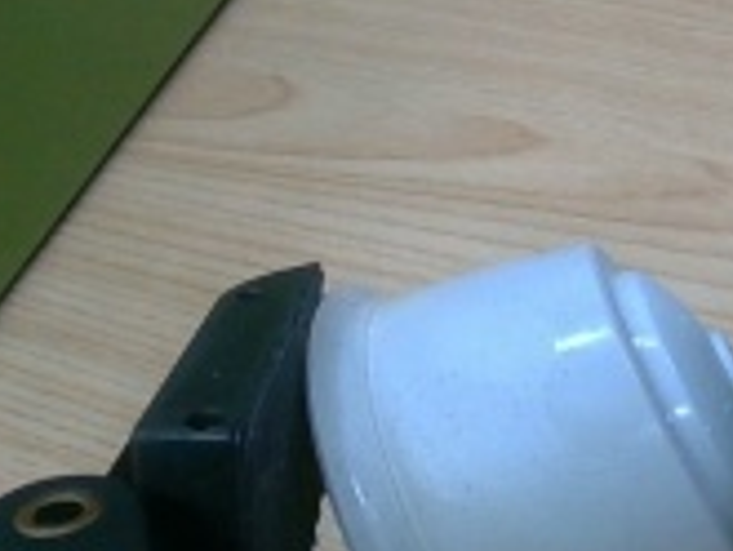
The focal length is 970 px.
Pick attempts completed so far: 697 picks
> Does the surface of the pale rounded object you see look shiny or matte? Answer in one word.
Shiny
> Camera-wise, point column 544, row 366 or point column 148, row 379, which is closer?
Point column 544, row 366.
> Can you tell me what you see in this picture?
I see a dark gripper finger next to a white, rounded object with a stepped end, with a light wood-grain surface behind them and a green area in the top left corner.
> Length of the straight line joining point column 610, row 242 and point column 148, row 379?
3.0 inches.
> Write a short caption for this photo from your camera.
A glossy white capsule-like object beside a dark gripper finger over a wood-grain surface.
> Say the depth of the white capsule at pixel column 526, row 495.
3.0 inches.
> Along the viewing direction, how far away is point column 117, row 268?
6.7 inches.
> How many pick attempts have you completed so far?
697 picks
